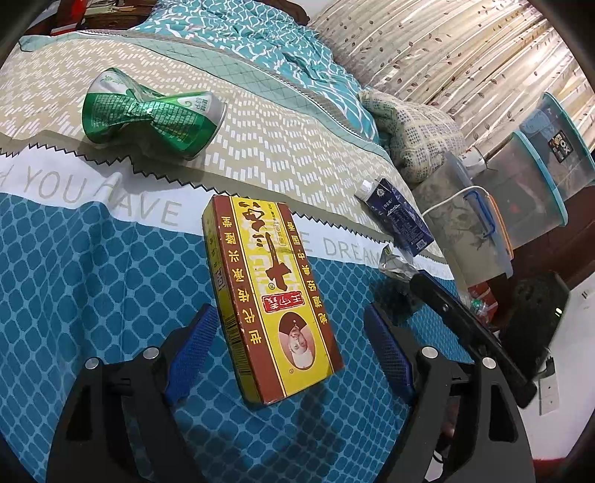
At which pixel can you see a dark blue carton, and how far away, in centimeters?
(398, 219), 29.4 centimeters

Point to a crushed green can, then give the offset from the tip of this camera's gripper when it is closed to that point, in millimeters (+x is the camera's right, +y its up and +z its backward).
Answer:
[149,115], offset (-81, 111, 36)

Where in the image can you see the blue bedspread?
(93,279)

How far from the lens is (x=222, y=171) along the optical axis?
0.180 meters

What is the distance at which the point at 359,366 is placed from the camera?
0.164 meters

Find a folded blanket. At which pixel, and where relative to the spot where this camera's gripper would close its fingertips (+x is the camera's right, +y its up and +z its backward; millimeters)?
[409, 134], offset (405, 429, -504)

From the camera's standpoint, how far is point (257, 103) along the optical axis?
306 mm

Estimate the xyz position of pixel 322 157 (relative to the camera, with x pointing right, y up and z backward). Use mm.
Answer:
(47, 139, -324)

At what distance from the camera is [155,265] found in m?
0.112

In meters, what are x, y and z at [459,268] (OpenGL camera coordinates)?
(0.557, -0.064, -0.606)

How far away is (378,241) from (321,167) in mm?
126

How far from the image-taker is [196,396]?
0.092 meters

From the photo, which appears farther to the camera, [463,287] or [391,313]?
[463,287]

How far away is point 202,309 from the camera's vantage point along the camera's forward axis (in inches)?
3.97

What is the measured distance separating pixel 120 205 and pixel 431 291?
23.8 centimetres

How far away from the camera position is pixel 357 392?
0.149m

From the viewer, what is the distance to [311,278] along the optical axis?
0.476 feet

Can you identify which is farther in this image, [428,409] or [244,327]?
[244,327]

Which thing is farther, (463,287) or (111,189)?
(463,287)

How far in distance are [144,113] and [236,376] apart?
0.517 ft

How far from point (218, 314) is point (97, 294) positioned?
0.231ft
